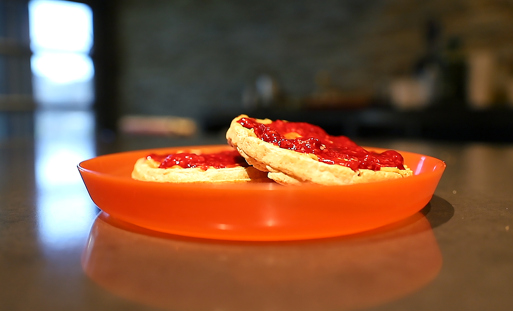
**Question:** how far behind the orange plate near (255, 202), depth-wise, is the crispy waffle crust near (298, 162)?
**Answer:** roughly 48 mm

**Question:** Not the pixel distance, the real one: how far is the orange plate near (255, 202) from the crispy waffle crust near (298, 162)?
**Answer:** roughly 56 mm

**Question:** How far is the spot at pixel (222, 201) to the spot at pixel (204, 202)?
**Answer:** roughly 9 mm

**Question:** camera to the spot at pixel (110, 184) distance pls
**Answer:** roughly 280 mm

